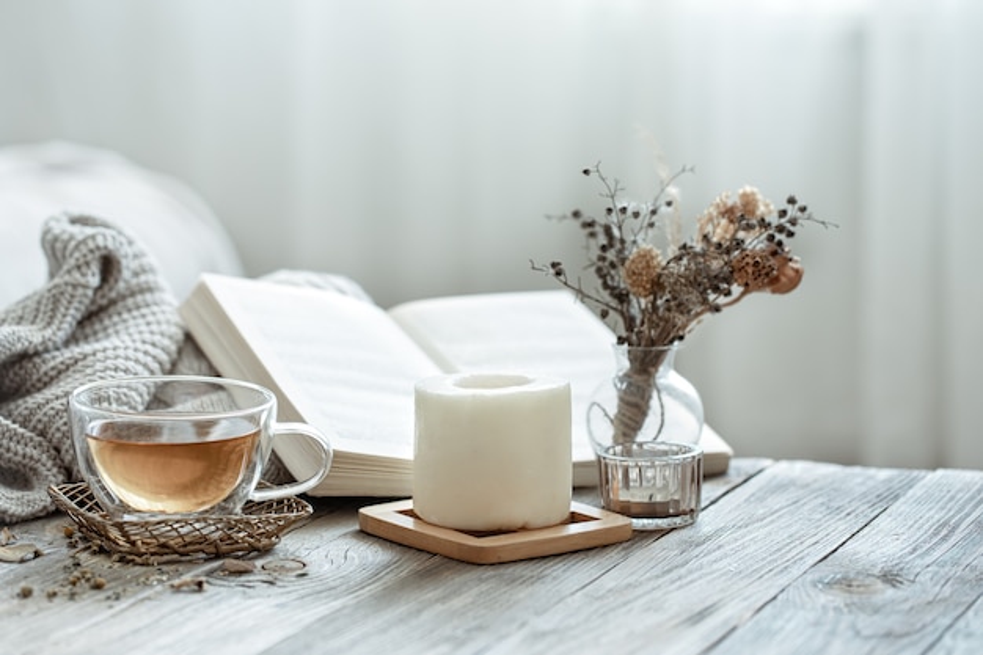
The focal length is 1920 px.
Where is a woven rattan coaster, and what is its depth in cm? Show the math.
Location: (179, 530)
Opposite edges: (57, 504), (305, 517)
Apparent size = sqrt((305 - 57)**2 + (517 - 504)**2) = 248 px
Real size ~ 11.6 cm
Depth = focal length * real size / apparent size = 1920 * 11.6 / 248 = 89.8 cm
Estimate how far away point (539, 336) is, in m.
1.207
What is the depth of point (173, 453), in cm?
87.2
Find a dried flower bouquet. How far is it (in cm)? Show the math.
Location: (674, 272)
Opposite edges: (608, 322), (793, 197)
Apparent size = sqrt((793 - 608)**2 + (322 - 197)**2) = 223 px
Real size ~ 11.2 cm
Depth = focal length * real size / apparent size = 1920 * 11.2 / 223 = 96.4 cm
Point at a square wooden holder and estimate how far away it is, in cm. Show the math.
Location: (493, 544)
Opposite edges: (358, 525), (628, 537)
Apparent size = sqrt((628 - 358)**2 + (537 - 525)**2) = 270 px
Real size ~ 12.9 cm
Depth = focal length * real size / apparent size = 1920 * 12.9 / 270 = 91.7 cm
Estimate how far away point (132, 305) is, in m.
1.064
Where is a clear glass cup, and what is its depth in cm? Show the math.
Location: (182, 445)
Opposite edges: (73, 439), (330, 454)
Apparent size = sqrt((330 - 73)**2 + (454 - 439)**2) = 257 px
Real size ~ 11.9 cm
Depth = focal length * real size / apparent size = 1920 * 11.9 / 257 = 88.9 cm
